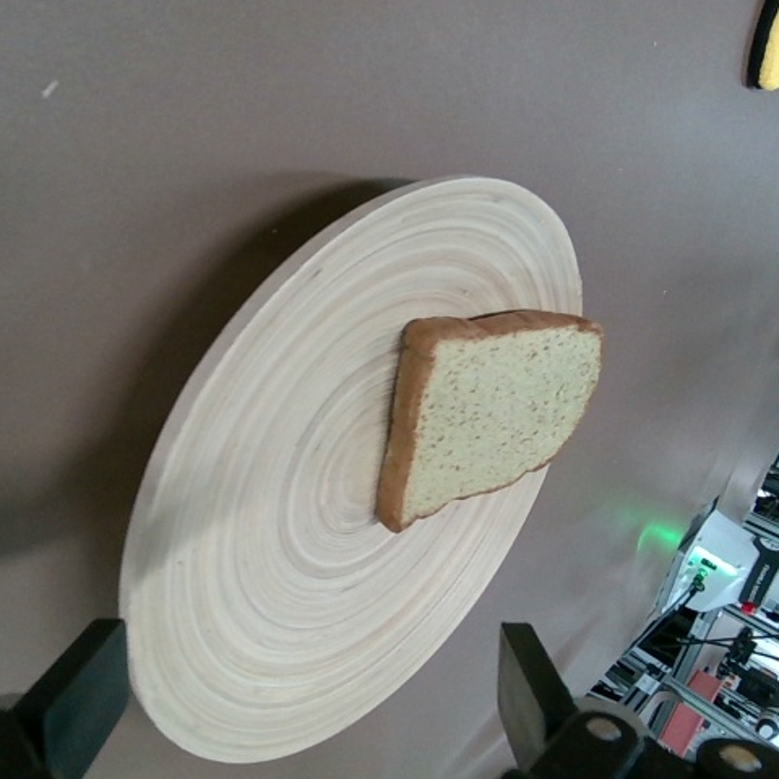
the pale wooden plate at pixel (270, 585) distance (gripper tips) - 0.13 metres.
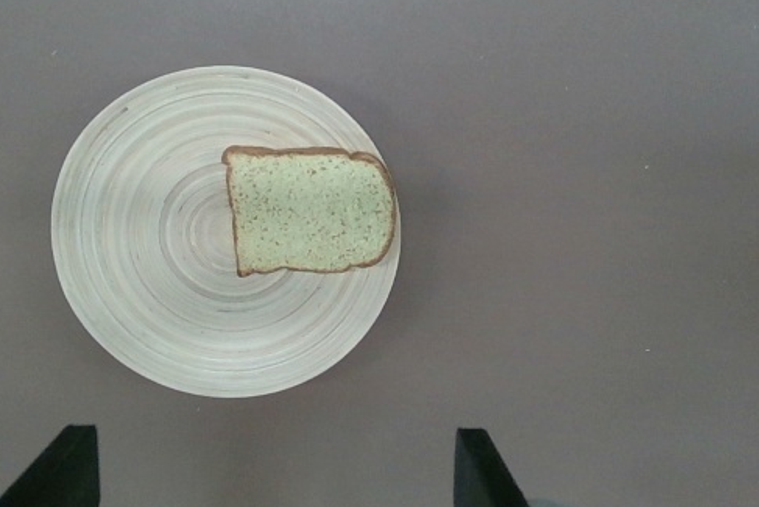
the plate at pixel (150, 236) distance (gripper tips) - 0.41 metres.
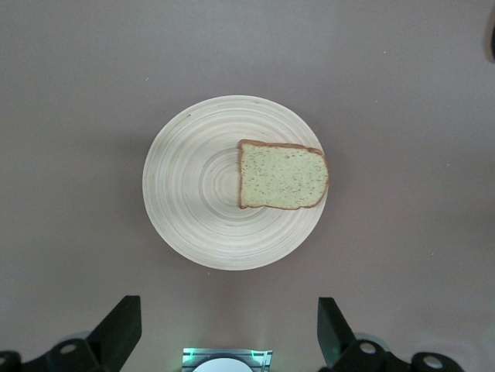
the plate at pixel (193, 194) distance (gripper tips) - 0.36 metres.
